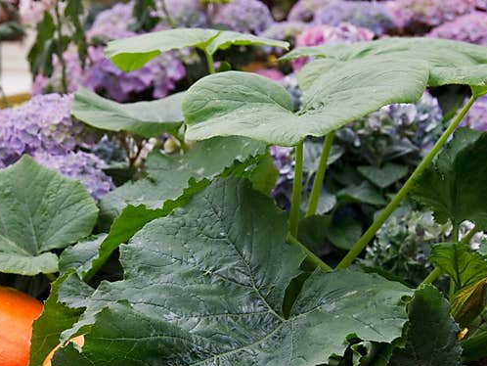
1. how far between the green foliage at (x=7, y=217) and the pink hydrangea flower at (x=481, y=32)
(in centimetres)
I get 110.0 centimetres.
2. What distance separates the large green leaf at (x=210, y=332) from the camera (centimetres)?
It's about 164.1 centimetres away.
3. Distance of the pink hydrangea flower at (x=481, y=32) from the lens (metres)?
It's about 2.646 metres away.
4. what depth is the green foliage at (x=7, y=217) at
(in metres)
Estimated at 1.976 metres.
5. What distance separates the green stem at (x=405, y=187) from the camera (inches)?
The depth is 71.3 inches.
